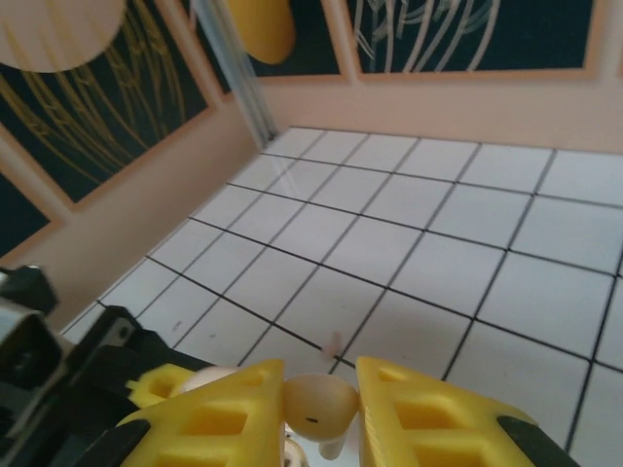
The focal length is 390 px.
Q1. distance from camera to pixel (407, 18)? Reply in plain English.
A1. Approximately 0.524 m.

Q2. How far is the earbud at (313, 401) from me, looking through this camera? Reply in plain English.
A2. Close to 0.084 m.

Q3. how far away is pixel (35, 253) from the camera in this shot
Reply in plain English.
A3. Roughly 0.589 m.

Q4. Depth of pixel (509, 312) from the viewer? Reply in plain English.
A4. Around 0.377 m.

